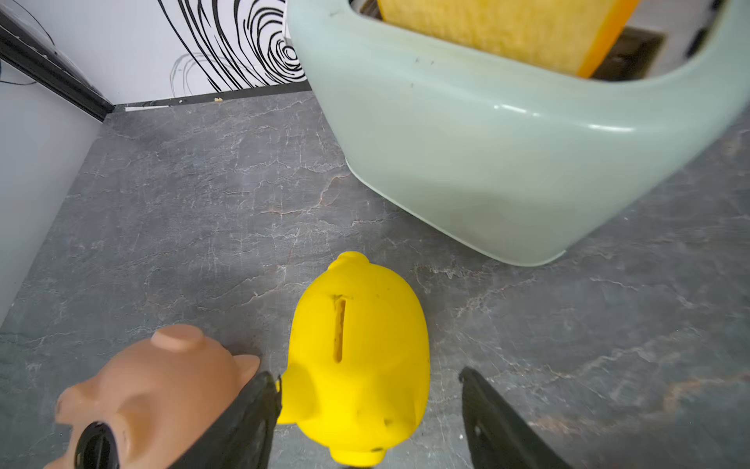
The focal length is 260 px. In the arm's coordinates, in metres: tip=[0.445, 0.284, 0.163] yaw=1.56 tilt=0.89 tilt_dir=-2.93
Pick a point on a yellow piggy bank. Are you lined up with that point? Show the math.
Yellow piggy bank: at (355, 380)
Spot straight below the gripper: (393, 373)
Gap right in the picture: about -0.019 m
Gap up in the picture: about -0.003 m
Picture right, in the arm's axes = (cos(yaw), sin(yaw)) = (cos(1.56), sin(1.56)) = (0.011, 1.000)
Picture up, in the arm's axes = (-sin(yaw), cos(yaw)) = (-1.000, 0.011)
Move = gap right * picture right + gap up * picture up = -0.019 * (0.011, 1.000) + (-0.003) * (-1.000, 0.011) = (0.003, -0.019) m
Target = tip + move = (0.445, 0.284) + (0.003, -0.019) = (0.448, 0.265) m
Distance to move = sqrt(0.003^2 + (-0.019)^2) = 0.019 m
Lined up (within 0.02 m)? 0.019 < 0.02, so yes
